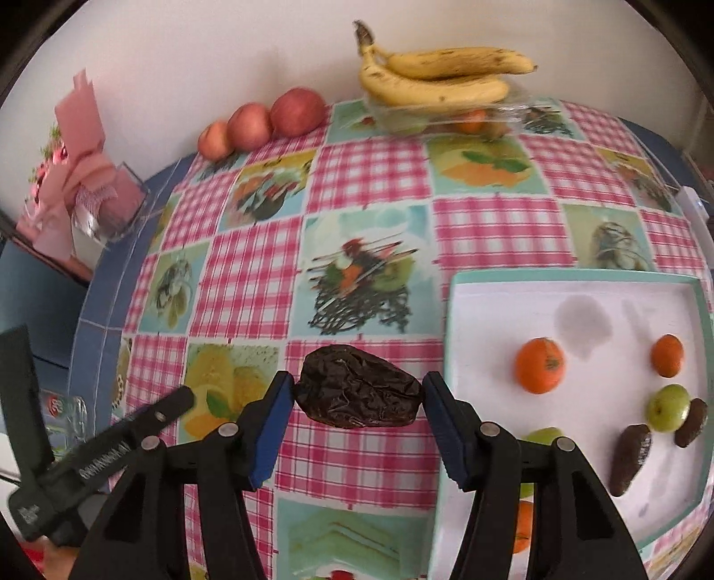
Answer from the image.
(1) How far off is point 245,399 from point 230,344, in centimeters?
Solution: ~5.4 centimeters
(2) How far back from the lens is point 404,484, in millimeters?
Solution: 156 millimeters from the camera.
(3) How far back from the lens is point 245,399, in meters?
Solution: Close to 0.209 meters.
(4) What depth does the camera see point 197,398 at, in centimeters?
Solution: Estimated at 22.1 centimeters.
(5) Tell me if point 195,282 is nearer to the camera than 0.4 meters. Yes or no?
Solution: Yes
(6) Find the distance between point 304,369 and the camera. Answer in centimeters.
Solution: That's 11.1 centimeters.
